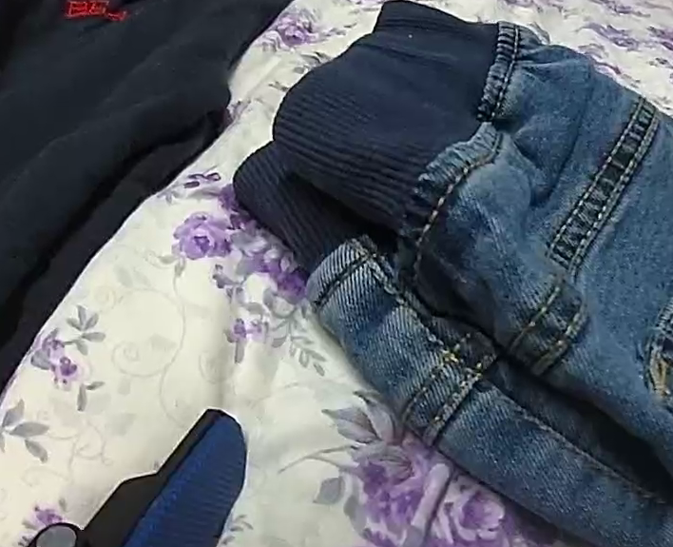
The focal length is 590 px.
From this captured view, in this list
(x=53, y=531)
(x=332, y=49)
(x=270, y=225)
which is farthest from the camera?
(x=332, y=49)

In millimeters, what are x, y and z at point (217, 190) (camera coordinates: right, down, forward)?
(-32, -21, 152)

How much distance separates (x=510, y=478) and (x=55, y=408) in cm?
8.7

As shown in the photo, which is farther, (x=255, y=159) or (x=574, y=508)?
(x=255, y=159)

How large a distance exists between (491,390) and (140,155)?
0.110 m

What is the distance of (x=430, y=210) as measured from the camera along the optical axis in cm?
10.5

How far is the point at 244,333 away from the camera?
121 millimetres

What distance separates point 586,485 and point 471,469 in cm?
2.2

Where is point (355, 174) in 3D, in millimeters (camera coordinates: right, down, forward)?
(4, -20, 118)

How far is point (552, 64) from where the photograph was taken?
147mm

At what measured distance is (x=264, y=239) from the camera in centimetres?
14.1

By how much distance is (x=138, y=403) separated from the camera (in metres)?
0.106

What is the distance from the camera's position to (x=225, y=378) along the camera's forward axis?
11.3cm

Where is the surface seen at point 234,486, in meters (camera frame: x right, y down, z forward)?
(-0.020, 0.038, 0.100)

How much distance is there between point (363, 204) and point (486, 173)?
2.5 centimetres

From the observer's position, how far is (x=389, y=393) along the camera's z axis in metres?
0.111

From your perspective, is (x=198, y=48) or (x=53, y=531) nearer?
(x=53, y=531)

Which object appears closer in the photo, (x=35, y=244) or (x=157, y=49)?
(x=35, y=244)

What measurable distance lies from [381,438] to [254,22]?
0.689 feet

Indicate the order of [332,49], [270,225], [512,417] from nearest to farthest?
1. [512,417]
2. [270,225]
3. [332,49]

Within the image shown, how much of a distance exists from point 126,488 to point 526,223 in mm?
92

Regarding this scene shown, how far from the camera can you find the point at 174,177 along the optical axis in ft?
0.530

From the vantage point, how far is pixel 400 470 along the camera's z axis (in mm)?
106
